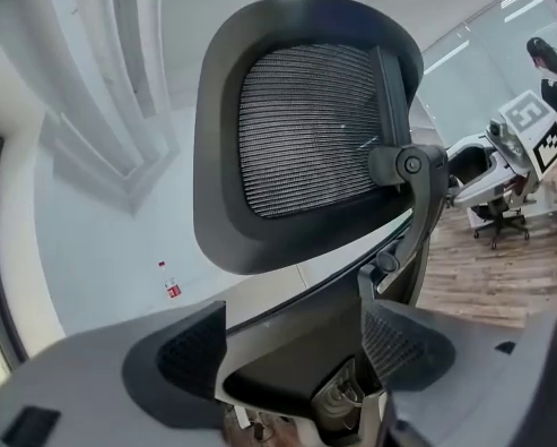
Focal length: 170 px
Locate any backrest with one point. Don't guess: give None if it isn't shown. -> (304, 136)
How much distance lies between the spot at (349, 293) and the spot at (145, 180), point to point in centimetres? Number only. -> 165.6
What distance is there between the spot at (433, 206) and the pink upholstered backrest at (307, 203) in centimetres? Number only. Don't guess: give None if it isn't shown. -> None
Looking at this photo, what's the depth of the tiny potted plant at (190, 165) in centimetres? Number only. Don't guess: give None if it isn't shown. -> None
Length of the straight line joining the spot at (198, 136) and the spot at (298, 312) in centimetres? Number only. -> 16.4
